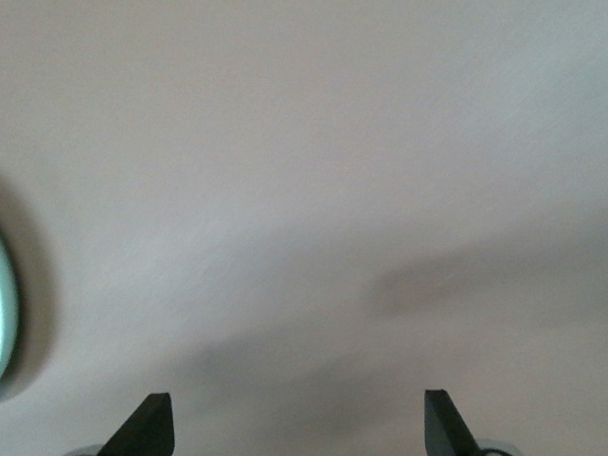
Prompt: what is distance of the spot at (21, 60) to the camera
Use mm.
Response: 293mm

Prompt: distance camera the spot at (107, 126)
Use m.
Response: 0.280m

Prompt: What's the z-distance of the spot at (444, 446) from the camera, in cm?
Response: 11.7cm

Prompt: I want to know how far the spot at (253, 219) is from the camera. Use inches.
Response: 10.2in

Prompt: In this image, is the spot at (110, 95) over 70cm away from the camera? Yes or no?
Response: no

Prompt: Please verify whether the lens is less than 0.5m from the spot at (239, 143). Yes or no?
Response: yes

